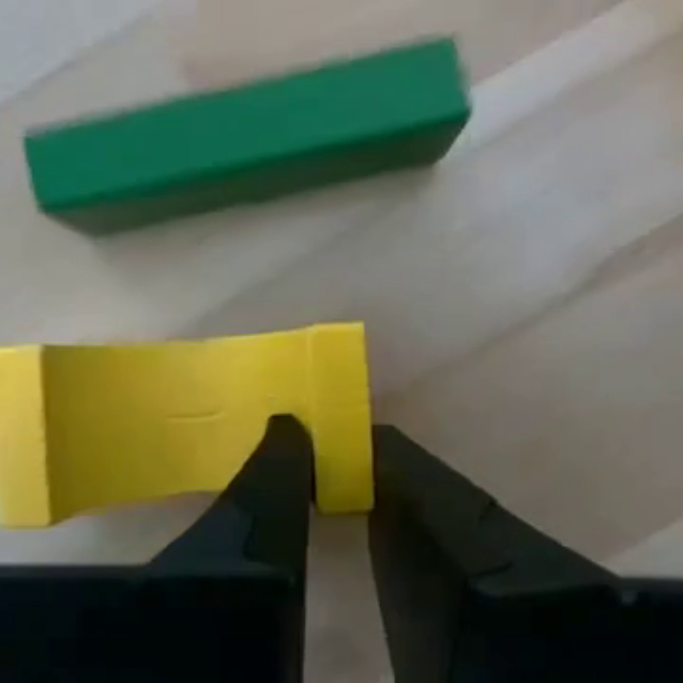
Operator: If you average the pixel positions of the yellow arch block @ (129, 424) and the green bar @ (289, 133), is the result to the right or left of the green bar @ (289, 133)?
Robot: left
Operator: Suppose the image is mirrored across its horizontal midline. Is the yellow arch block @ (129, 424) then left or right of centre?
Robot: left
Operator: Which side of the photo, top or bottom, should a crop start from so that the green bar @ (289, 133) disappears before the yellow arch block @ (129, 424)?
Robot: top
